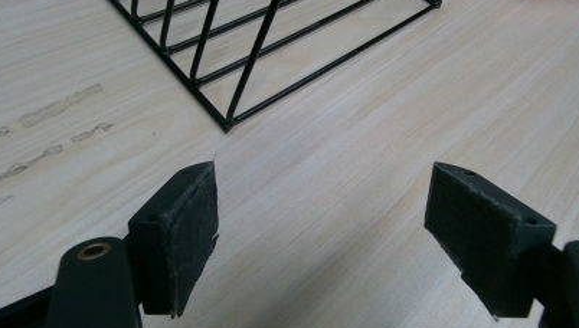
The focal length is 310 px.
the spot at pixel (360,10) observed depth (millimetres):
222
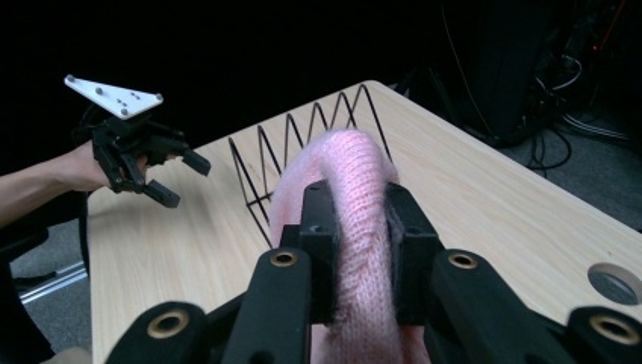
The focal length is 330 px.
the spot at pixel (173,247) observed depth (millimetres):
455
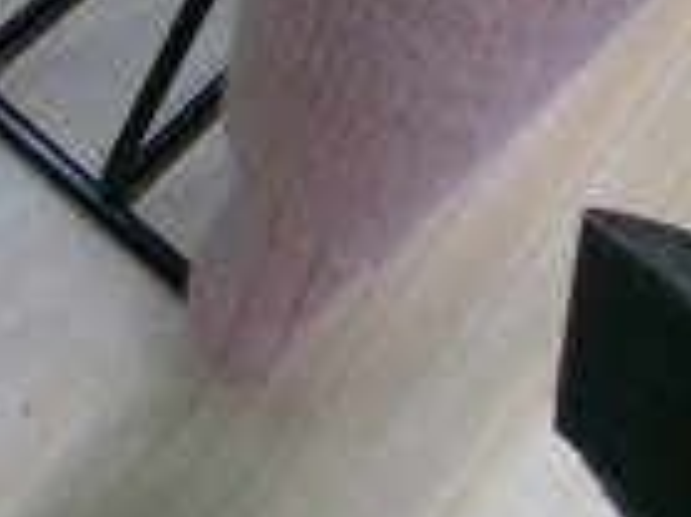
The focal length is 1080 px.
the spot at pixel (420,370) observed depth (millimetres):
170
